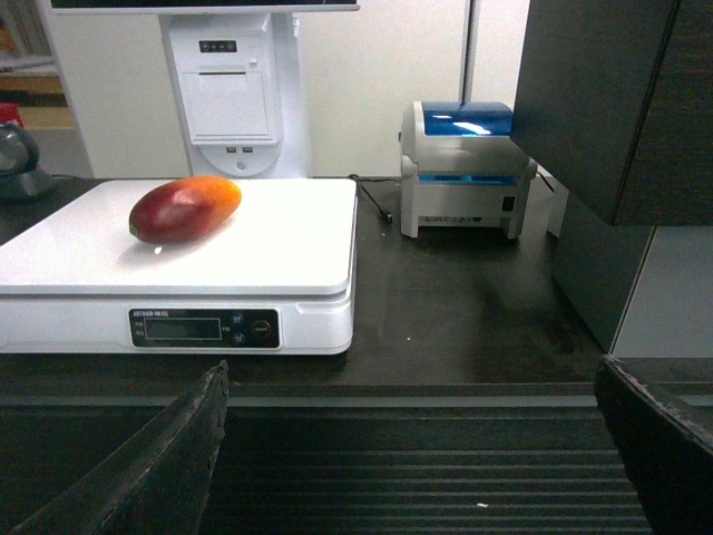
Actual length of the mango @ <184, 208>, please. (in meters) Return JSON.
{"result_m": 0.111}

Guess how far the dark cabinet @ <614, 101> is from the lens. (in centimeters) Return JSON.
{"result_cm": 30.3}

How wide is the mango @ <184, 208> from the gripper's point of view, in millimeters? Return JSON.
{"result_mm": 61}

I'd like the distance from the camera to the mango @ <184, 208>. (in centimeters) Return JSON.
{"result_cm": 42.0}

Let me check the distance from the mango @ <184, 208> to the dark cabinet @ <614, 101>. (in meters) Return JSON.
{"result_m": 0.362}

